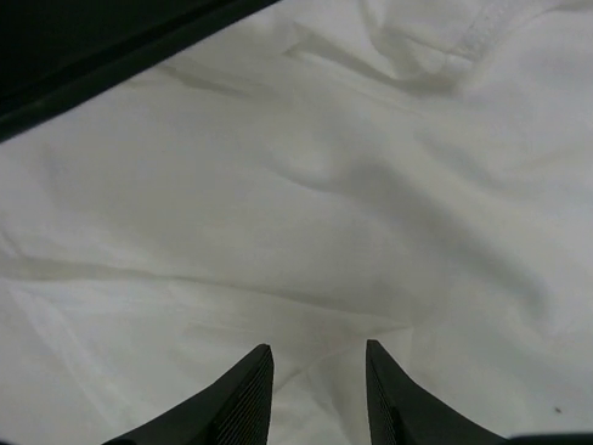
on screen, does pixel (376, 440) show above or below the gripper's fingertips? Below.
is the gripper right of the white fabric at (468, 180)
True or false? False.
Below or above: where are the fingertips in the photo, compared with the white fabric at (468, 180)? Below.
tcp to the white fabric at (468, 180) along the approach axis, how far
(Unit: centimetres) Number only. 5.5
